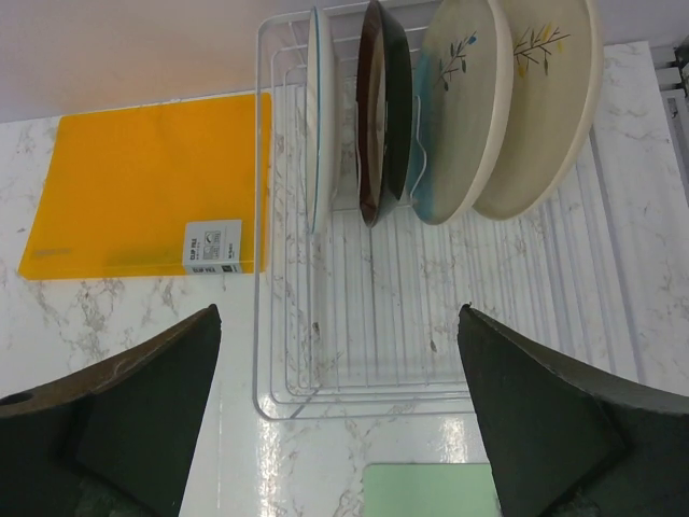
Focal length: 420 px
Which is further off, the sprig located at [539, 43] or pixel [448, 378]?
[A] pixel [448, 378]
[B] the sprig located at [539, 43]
A
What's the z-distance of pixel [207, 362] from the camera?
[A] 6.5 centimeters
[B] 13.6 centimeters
B
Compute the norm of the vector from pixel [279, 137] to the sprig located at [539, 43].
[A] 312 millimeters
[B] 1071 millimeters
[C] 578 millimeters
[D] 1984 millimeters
A
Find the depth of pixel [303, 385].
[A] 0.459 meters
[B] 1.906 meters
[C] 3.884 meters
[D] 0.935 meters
A
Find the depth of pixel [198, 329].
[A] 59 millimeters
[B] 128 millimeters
B
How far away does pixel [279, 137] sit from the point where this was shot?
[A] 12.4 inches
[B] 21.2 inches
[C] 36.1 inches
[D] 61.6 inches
B
